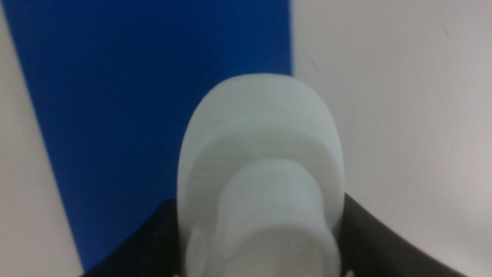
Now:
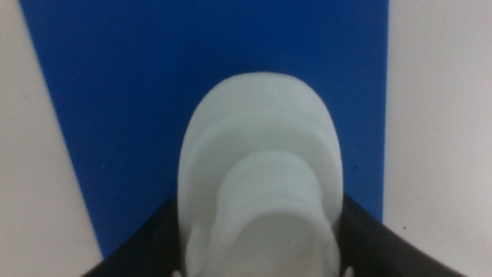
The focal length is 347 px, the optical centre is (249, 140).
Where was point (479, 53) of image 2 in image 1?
out of view
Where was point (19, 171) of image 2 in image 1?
out of view
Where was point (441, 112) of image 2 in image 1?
out of view
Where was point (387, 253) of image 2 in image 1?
on the gripper
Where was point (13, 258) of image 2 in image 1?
out of view
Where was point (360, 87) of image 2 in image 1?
out of view
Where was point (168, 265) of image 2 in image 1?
on the gripper
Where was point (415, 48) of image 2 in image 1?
out of view
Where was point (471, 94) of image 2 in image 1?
out of view
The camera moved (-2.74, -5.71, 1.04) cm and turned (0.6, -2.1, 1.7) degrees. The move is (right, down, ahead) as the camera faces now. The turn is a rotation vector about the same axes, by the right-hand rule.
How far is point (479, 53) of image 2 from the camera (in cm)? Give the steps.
Match in image 1: out of view, so can't triangulate
Depth ≈ 11.6 cm
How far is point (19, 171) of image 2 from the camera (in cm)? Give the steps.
Match in image 1: out of view, so can't triangulate
Depth ≈ 12.4 cm
